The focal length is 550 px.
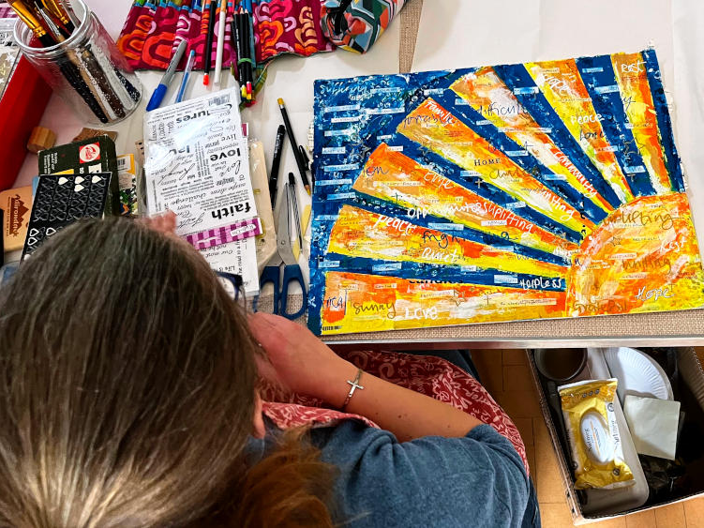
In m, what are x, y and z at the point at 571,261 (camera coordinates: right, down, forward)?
(0.29, 0.00, 0.73)

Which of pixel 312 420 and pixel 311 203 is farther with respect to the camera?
pixel 311 203

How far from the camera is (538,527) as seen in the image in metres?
0.83

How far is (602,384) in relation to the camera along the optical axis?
1.03 m

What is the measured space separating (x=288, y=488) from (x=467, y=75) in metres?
0.65

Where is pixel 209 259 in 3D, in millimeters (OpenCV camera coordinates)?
(-207, -7, 797)

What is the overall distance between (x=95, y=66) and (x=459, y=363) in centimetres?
75

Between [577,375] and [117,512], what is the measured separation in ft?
3.27

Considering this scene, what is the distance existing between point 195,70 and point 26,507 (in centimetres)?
74

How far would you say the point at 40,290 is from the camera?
418mm

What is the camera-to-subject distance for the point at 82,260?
1.41 feet

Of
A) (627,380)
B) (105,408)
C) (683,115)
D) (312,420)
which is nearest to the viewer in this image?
(105,408)

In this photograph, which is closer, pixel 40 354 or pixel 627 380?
pixel 40 354

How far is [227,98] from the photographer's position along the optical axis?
34.3 inches

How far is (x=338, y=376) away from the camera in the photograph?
717 millimetres

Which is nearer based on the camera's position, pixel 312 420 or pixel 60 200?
pixel 312 420

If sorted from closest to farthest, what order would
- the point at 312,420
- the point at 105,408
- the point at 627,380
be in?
the point at 105,408, the point at 312,420, the point at 627,380

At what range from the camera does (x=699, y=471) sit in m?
1.10

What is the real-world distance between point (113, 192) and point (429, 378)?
547mm

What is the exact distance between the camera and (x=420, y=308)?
74 centimetres

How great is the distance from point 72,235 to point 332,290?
1.24 ft

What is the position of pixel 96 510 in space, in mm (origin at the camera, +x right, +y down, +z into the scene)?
(-175, 168, 375)

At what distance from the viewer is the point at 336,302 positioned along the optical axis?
760 millimetres
